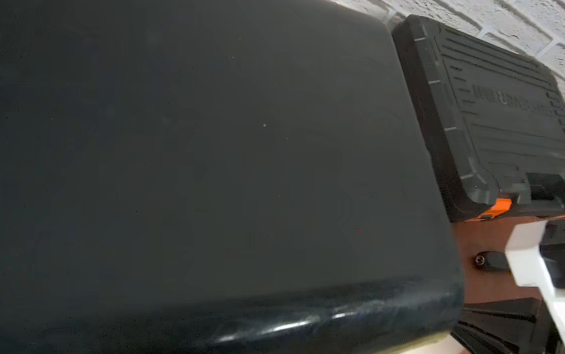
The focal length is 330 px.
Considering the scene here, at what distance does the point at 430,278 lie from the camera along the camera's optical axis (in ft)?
0.479

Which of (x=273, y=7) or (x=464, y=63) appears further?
(x=464, y=63)

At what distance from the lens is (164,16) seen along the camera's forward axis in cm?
15.7

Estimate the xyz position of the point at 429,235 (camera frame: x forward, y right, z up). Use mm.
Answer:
(157, 74, -28)

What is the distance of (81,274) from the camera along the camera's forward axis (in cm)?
10.8

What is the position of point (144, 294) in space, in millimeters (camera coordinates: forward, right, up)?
(110, -40, -33)

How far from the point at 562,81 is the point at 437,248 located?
71.3 cm

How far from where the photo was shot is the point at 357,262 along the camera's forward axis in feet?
0.451

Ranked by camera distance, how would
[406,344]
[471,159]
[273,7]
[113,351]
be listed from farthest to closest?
[471,159] → [273,7] → [406,344] → [113,351]

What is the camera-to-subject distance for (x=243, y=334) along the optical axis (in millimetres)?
113

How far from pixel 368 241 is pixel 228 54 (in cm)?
10.2

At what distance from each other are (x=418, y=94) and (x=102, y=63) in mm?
372

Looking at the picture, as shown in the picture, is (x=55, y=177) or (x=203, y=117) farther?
(x=203, y=117)

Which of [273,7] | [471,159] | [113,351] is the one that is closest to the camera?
[113,351]

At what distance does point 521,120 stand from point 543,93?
0.130 m

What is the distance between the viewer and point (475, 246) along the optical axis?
0.404m

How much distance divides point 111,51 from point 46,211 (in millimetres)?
61

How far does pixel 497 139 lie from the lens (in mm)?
388

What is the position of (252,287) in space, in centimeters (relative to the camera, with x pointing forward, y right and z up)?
(12.0, -0.9, -3.6)

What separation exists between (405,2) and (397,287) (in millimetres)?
511

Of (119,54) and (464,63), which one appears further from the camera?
(464,63)

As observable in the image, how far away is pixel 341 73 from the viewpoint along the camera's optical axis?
18.3 centimetres

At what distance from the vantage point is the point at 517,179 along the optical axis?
37.0cm
